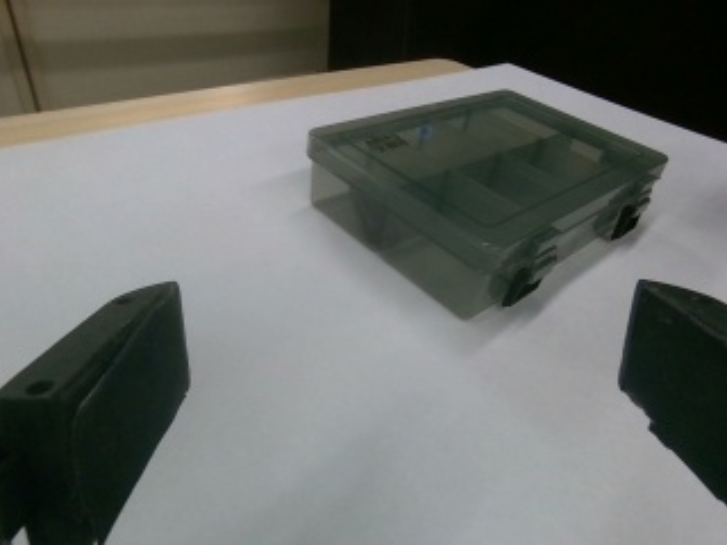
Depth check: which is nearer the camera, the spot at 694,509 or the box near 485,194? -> spot at 694,509
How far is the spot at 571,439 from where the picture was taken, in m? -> 0.195
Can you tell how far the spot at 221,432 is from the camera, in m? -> 0.175
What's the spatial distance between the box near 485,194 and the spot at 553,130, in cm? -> 14.6
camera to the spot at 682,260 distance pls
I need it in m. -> 0.315
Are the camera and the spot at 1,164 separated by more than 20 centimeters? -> Yes.
